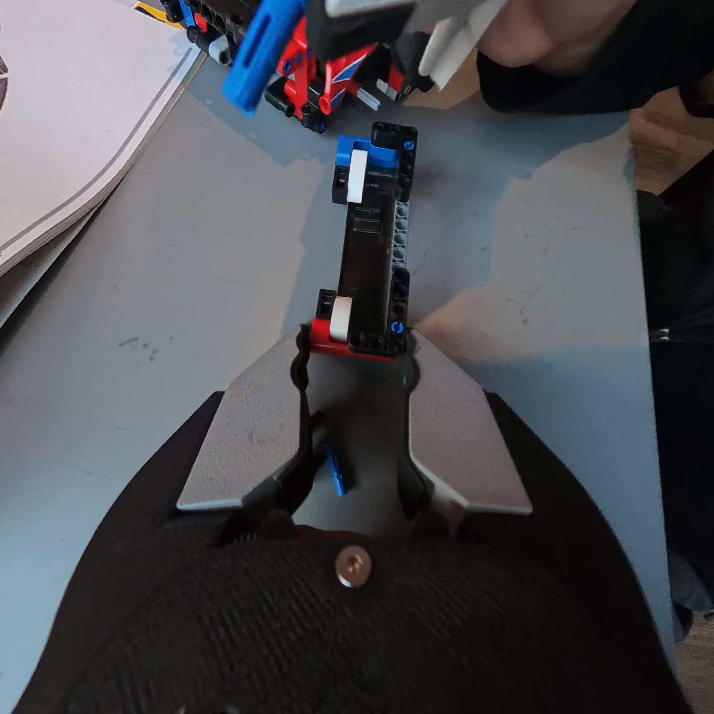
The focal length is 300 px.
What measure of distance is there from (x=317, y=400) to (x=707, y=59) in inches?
11.66

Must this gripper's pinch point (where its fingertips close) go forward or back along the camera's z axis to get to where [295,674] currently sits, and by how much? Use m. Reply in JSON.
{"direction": "back", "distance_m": 0.113}

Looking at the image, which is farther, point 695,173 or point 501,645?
point 695,173

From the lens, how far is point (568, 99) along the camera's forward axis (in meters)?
0.184

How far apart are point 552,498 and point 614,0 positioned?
0.619 feet

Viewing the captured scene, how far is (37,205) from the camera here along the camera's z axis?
0.139 metres

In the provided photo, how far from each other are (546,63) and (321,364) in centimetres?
20.1

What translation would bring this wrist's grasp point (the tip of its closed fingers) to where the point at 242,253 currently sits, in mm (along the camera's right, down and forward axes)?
(-61, -40, 7)

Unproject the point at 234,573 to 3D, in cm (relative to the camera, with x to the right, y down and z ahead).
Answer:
(-2.0, 3.5, 4.9)

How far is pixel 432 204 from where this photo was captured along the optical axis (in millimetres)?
185

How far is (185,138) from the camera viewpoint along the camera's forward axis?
170 millimetres

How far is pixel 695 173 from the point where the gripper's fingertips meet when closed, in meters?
0.383

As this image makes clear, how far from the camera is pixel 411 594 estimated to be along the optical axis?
47 millimetres

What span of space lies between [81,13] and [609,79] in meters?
0.313

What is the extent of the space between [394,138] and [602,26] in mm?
100

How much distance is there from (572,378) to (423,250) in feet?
0.367

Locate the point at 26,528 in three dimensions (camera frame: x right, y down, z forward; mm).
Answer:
(-131, 68, 119)

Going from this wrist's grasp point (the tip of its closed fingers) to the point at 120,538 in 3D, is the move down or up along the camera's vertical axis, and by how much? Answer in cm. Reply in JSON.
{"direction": "down", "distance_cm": 4.9}

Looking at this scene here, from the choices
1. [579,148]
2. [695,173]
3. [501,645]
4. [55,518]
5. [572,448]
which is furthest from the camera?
[695,173]

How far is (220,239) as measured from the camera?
16.0 cm

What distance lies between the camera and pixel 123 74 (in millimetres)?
173

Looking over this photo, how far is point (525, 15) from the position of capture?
13.0 centimetres

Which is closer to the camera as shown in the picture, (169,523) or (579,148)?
(169,523)

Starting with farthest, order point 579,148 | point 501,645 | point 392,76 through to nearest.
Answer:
point 579,148, point 392,76, point 501,645

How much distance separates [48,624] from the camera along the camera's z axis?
113 mm

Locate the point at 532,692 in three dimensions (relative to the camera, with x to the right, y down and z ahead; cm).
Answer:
(2.2, 4.3, 3.8)

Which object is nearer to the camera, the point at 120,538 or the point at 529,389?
the point at 120,538
